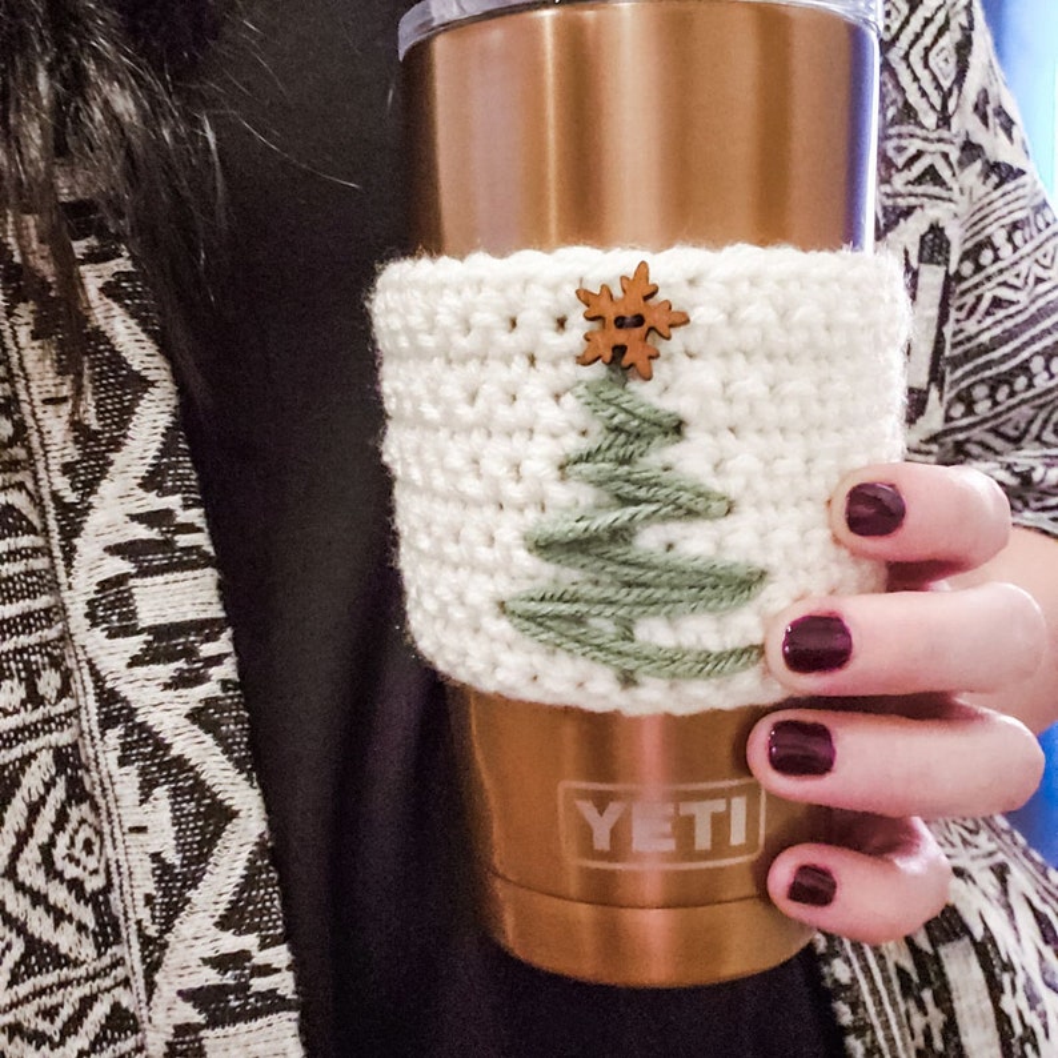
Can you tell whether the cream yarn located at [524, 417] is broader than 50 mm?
Yes
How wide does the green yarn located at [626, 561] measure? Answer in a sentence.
To grasp the green yarn located at [626, 561], the gripper must open about 48 mm.
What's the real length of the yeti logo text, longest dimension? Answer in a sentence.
Measured along its longest side, the yeti logo text is about 39 mm.
